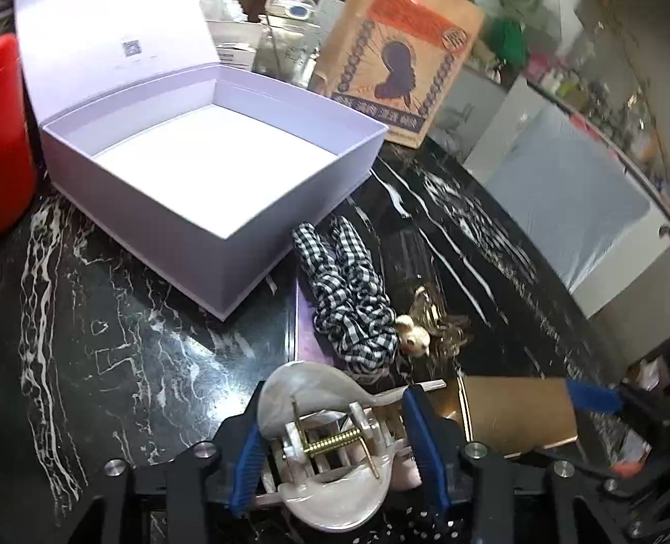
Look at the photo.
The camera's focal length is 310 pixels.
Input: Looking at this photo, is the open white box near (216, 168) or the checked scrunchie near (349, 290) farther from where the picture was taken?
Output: the open white box
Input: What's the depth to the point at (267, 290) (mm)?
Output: 184 millimetres
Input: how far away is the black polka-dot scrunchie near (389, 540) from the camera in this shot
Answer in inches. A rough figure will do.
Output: 4 inches
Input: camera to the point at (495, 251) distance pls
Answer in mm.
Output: 304 millimetres
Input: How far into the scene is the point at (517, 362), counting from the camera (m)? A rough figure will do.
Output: 0.21 metres
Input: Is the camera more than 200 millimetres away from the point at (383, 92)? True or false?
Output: true
